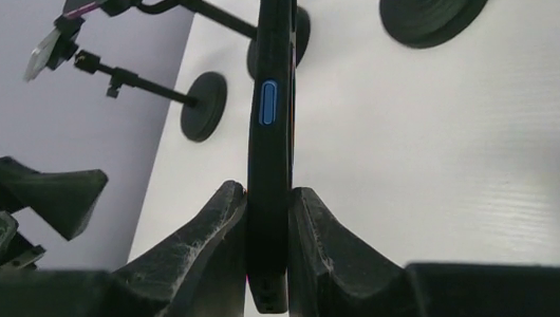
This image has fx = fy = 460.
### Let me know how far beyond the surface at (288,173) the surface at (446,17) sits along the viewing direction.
241 millimetres

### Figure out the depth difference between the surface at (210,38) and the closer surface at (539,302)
732 millimetres

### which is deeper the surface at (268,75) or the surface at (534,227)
the surface at (534,227)

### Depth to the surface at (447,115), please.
371 millimetres

